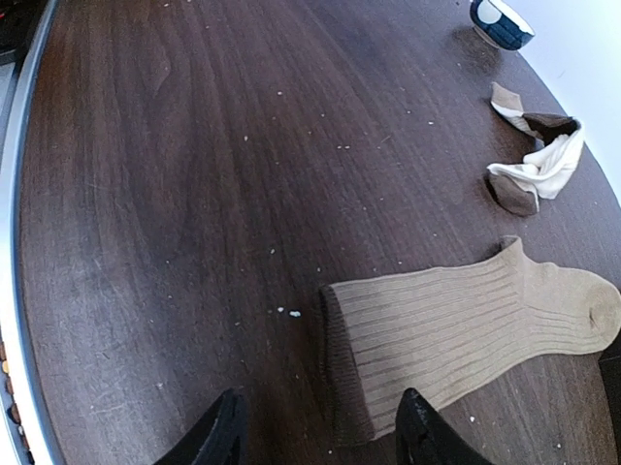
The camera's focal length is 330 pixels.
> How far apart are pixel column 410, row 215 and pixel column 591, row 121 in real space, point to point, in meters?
Close to 0.517 m.
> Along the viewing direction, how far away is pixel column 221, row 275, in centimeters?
About 14.6 cm from the camera.
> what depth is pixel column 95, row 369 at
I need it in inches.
Depth: 4.3 in.
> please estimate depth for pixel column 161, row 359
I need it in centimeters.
Around 12.2 cm.
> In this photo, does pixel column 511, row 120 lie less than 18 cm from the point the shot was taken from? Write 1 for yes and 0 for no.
0
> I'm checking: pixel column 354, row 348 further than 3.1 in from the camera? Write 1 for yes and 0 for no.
1
